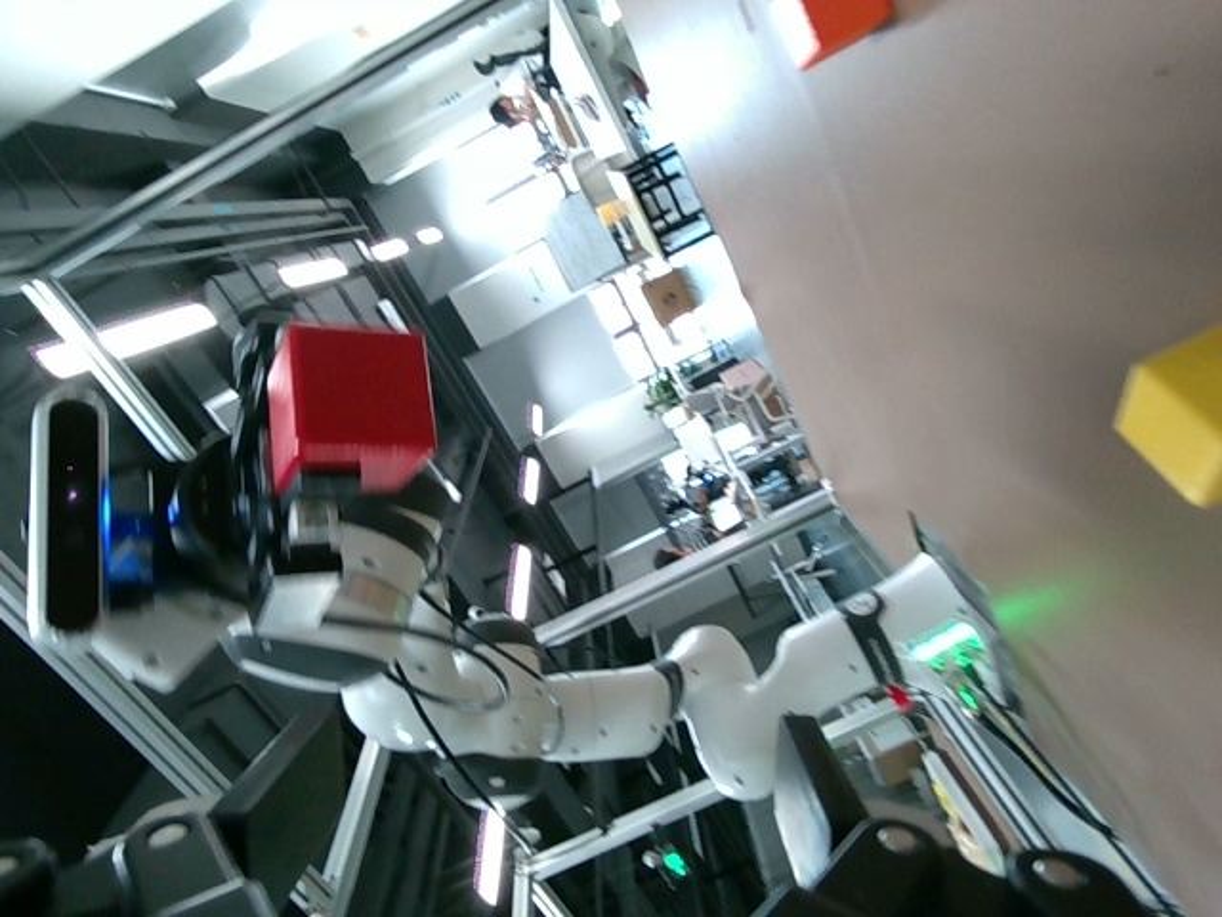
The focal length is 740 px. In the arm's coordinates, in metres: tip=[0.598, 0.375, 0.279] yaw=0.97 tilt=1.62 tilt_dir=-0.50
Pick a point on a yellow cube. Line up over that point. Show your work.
Yellow cube: pixel (1169, 419)
Going straight down, the gripper lands: right of the picture
Error right in the picture ≈ 0.067 m, after correcting for the viewing angle (in raw pixels, the point is left of the landing spot)
Error up in the picture ≈ -0.137 m
Picture right, in the arm's axes = (cos(yaw), sin(yaw)) = (cos(0.97), sin(0.97)) = (0.565, 0.825)
Picture up, in the arm's axes = (-sin(yaw), cos(yaw)) = (-0.825, 0.565)
Move = error right × picture right + error up × picture up = 0.067 × (0.565, 0.825) + (-0.137) × (-0.825, 0.565) = (0.151, -0.022) m
Goal = tip + move = (0.598, 0.375) + (0.151, -0.022) = (0.749, 0.353) m
Length of the move = √(0.151² + (-0.022)²) = 0.153 m
Lined up to begin with (within 0.02 m)? 0.153 ≥ 0.02, so no
